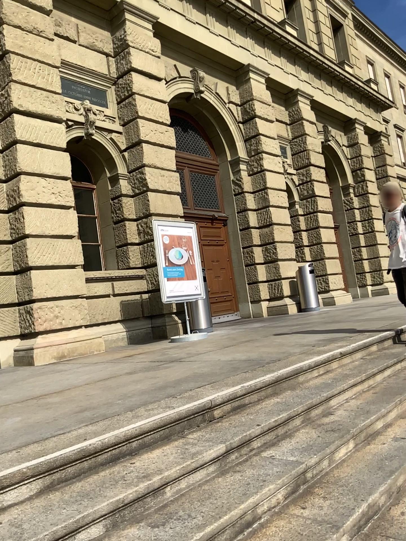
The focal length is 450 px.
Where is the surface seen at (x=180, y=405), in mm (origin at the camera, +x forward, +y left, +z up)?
(2713, 134, -850)

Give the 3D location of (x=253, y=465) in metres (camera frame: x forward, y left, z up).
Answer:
(2.34, -0.27, -1.04)

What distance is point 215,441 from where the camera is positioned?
2.43 meters

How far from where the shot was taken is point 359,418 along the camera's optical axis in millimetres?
2939

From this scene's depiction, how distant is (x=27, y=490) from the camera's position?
74.5 inches

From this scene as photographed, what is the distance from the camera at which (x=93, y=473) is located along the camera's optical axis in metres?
2.08

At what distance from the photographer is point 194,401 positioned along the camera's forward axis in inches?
111

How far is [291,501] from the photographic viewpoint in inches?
85.0

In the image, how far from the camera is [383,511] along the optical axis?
7.04 feet

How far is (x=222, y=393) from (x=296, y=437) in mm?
616

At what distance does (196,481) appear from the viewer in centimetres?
216

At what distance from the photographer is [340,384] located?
137 inches

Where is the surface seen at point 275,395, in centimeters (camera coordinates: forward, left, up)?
(321, -52, -93)

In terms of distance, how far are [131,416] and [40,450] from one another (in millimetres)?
574
